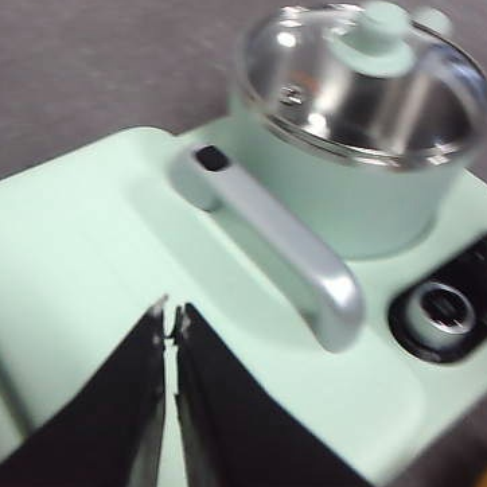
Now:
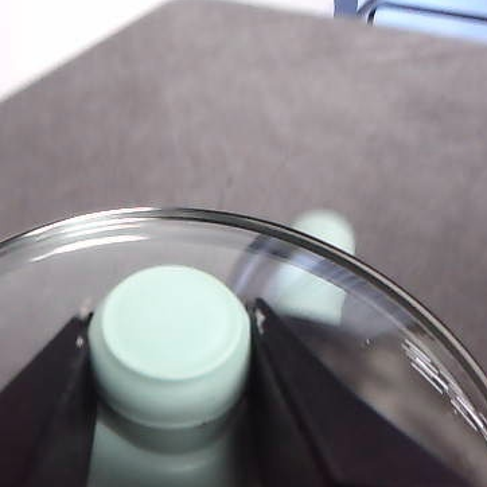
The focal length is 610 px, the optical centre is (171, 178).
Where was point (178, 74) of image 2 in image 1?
out of view
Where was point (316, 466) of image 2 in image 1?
on the gripper
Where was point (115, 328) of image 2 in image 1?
moved
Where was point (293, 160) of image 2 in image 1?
hidden
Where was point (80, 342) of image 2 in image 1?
on the gripper
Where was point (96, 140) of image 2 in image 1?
out of view
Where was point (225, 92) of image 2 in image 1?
out of view
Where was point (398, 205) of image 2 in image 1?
out of view
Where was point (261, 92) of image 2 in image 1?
out of view
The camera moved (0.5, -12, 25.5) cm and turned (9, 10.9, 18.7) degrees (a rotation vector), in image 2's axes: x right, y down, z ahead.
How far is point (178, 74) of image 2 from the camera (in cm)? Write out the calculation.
Match in image 1: out of view, so can't triangulate
Estimated depth ≈ 69.1 cm
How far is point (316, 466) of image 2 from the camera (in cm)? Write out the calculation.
Match in image 1: it moves with the camera, so can't triangulate
Estimated depth ≈ 7.0 cm
